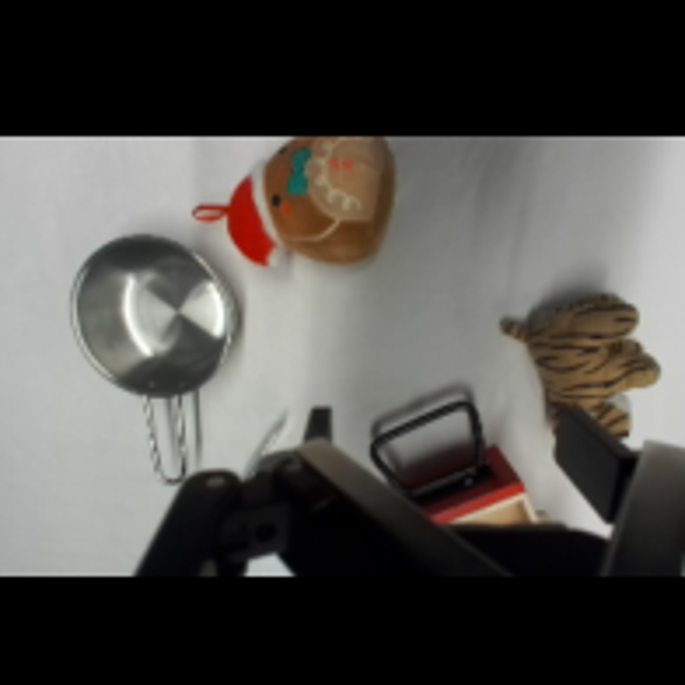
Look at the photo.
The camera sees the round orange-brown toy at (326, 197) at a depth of 11.6 inches.
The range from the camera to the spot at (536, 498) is 16.0 inches.
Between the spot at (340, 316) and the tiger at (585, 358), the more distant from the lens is the spot at (340, 316).
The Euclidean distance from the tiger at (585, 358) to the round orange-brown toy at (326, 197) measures 8.9 inches.
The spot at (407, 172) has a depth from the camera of 14.3 inches.
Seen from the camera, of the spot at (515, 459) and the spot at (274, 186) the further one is the spot at (515, 459).
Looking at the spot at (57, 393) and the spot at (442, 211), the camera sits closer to the spot at (442, 211).
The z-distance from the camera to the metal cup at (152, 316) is 15.7 inches.
